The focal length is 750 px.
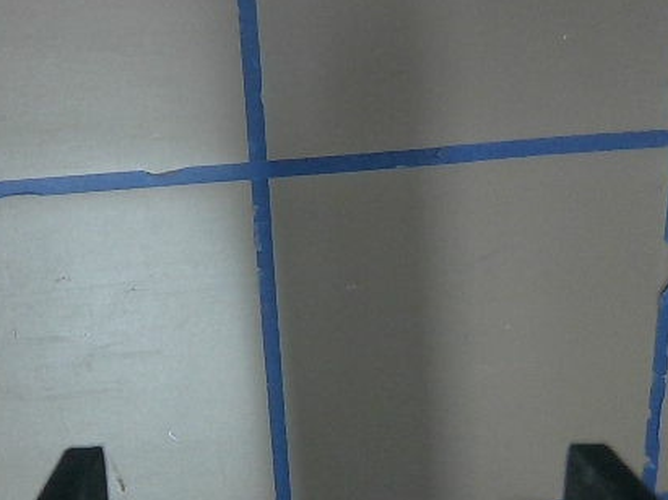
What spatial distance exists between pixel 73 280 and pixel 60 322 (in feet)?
0.089

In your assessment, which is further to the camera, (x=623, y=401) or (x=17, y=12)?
(x=623, y=401)

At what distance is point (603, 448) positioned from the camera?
13.0 cm

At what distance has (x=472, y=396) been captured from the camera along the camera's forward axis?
0.460 metres

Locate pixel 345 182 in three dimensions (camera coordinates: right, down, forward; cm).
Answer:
(0.6, -3.8, 42.8)

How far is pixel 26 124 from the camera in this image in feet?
1.316

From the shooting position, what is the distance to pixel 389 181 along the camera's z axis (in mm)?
430

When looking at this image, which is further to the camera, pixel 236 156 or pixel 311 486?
pixel 311 486

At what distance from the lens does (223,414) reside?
1.478 ft

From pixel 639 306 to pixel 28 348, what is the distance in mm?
362

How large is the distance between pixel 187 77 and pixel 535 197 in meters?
0.207

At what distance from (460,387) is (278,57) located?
220mm

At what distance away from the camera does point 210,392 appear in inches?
17.57

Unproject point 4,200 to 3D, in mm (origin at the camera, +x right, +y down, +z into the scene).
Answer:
(-184, -28, 408)

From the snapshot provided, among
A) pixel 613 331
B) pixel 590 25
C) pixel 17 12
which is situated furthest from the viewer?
pixel 613 331

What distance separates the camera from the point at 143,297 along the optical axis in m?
0.429

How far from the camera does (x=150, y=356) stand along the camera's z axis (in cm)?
43.7

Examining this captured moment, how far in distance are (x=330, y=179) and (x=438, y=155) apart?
6.1 centimetres

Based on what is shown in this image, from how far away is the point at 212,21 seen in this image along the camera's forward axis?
402 mm

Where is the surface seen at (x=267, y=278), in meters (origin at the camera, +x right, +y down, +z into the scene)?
(-0.039, 0.017, 0.435)

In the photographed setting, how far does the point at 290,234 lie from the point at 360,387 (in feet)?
0.337

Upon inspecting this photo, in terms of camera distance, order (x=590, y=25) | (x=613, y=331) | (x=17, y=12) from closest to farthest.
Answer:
(x=17, y=12), (x=590, y=25), (x=613, y=331)

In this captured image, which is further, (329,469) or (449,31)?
(329,469)
